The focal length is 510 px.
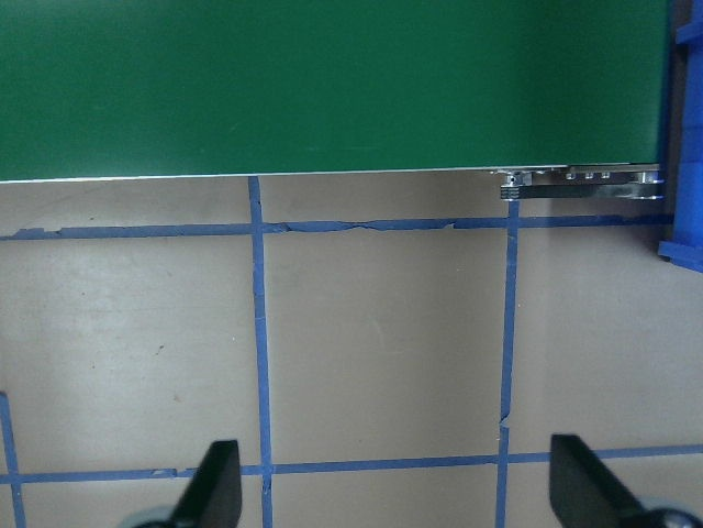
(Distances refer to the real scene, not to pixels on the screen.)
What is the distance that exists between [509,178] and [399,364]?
20.1 cm

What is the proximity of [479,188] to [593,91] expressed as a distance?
0.122 metres

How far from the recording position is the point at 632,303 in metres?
0.497

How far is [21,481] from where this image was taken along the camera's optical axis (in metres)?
0.499

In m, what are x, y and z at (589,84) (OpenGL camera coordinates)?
(0.180, 0.137, -0.389)

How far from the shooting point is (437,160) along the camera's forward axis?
392 millimetres

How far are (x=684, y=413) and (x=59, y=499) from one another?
2.085 ft

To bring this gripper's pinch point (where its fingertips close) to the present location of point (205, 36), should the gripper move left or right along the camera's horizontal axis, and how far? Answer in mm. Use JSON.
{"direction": "left", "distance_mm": 119}

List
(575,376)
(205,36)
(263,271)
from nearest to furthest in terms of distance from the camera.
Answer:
(205,36)
(263,271)
(575,376)

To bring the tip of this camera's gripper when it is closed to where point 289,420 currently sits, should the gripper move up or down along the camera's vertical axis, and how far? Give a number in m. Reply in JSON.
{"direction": "down", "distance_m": 0.096}

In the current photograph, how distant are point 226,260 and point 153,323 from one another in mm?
93

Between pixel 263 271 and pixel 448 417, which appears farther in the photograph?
pixel 448 417

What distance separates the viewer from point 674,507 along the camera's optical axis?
537mm

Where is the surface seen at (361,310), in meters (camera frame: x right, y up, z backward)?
(0.008, -0.044, -0.485)

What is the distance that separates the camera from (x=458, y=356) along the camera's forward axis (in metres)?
0.498

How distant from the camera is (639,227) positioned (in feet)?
1.588

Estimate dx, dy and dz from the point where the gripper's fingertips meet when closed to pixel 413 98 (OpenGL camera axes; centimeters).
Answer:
(3.3, 18.2, -22.4)

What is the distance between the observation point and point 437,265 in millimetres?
482

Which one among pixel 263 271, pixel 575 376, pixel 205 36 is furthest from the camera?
pixel 575 376

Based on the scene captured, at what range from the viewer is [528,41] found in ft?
1.252

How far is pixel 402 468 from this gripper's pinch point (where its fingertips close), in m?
0.385

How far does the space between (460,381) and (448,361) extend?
24 millimetres

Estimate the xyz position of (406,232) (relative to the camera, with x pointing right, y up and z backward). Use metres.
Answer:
(0.049, 0.029, -0.475)

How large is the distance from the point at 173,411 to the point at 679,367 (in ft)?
1.651

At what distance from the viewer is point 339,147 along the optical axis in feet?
1.270

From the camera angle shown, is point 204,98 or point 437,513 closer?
point 204,98

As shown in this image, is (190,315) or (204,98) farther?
(190,315)
